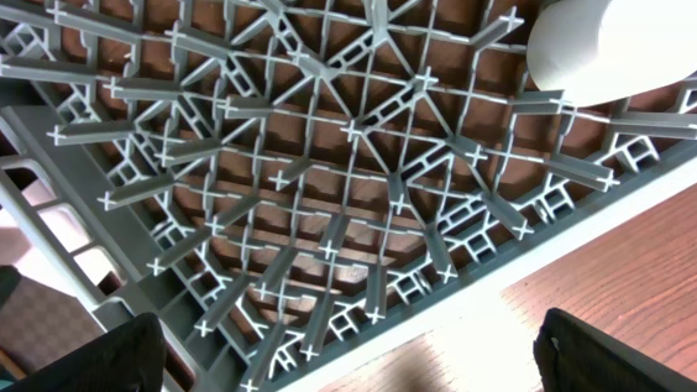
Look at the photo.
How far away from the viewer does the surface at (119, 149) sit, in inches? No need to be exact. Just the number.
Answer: 13
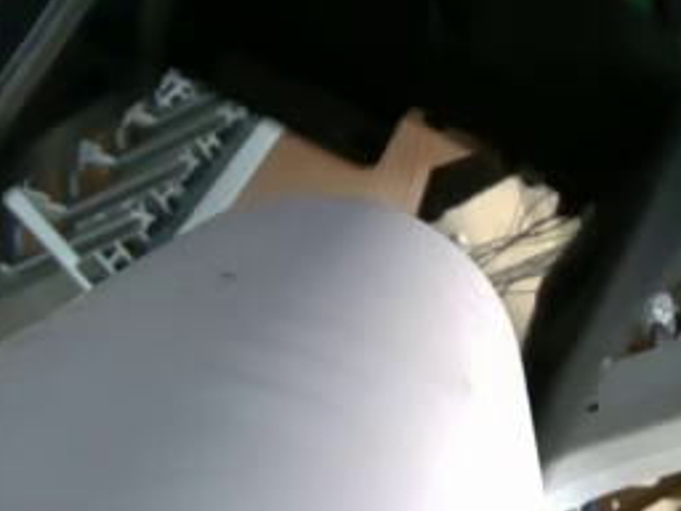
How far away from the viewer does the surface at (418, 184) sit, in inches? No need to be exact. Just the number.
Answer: 37
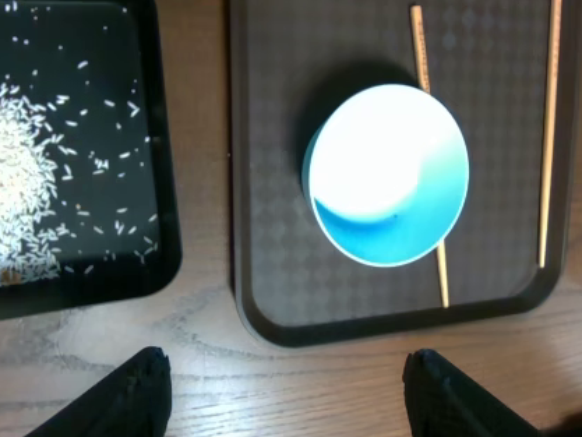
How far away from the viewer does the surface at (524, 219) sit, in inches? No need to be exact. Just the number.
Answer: 16
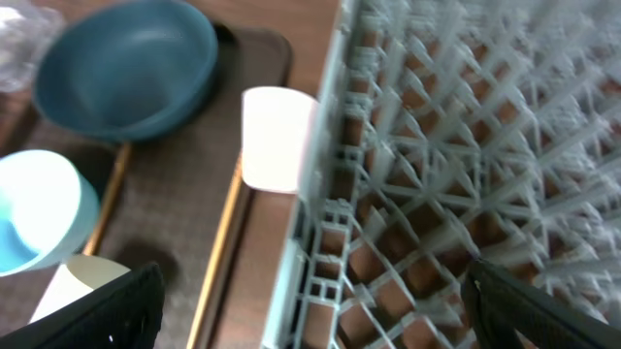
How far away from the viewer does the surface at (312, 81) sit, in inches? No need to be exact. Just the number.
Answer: 15
